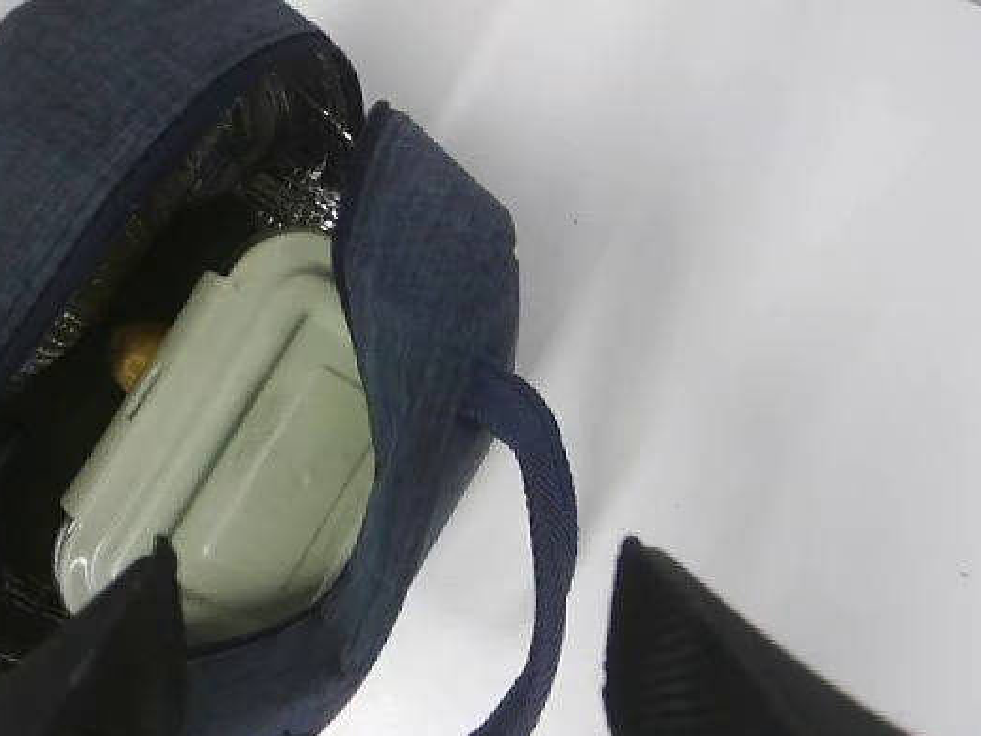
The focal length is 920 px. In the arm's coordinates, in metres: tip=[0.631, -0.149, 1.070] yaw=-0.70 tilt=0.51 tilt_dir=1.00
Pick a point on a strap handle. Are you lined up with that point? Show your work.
Strap handle: at (504, 406)
Where the gripper would land: (417, 550)
Gap right in the image ≈ 0.024 m
Gap up in the image ≈ 0.040 m
Image right, in the arm's axes = (cos(yaw), sin(yaw)) = (cos(-0.70), sin(-0.70)) = (0.765, -0.644)
Image up, in the arm's axes = (-sin(yaw), cos(yaw)) = (0.644, 0.765)
Move = gap right × image right + gap up × image up = 0.024 × (0.765, -0.644) + 0.040 × (0.644, 0.765) = (0.044, 0.015) m
Target = tip + move = (0.631, -0.149) + (0.044, 0.015) = (0.675, -0.134) m
Distance to move = √(0.044² + 0.015²) = 0.046 m
Lined up (within 0.02 m)? 0.046 ≥ 0.02, so no
